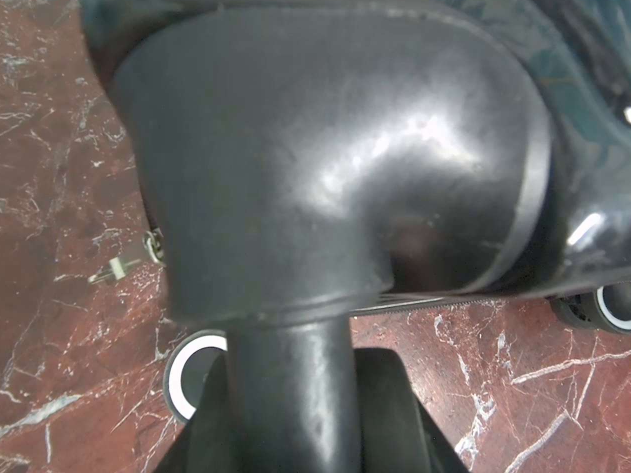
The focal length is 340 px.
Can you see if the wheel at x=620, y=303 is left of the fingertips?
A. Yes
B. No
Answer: B
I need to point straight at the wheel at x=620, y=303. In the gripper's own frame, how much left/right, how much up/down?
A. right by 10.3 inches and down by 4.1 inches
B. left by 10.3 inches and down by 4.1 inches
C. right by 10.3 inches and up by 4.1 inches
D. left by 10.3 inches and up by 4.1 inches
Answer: A
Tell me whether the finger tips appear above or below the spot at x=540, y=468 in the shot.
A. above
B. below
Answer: A
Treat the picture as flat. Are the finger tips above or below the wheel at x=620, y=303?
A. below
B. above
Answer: A
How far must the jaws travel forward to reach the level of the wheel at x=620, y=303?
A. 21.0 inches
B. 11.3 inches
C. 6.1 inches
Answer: C
